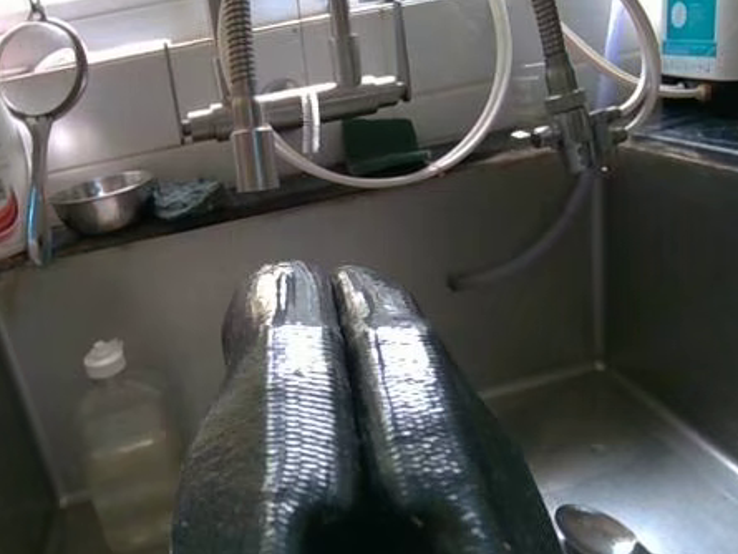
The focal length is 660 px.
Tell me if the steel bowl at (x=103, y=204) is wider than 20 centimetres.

no

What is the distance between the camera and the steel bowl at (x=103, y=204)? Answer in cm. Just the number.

51.5

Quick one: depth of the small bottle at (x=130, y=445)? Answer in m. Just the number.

0.499

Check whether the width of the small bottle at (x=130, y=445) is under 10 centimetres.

yes

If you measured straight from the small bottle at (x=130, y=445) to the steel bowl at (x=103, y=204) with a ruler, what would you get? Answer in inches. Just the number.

7.3

